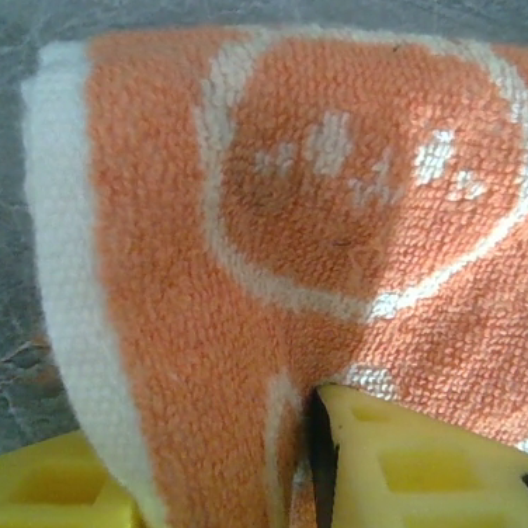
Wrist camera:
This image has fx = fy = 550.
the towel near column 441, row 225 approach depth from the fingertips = 0.006 m
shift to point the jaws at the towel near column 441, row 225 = Right 0.030 m and up 0.034 m
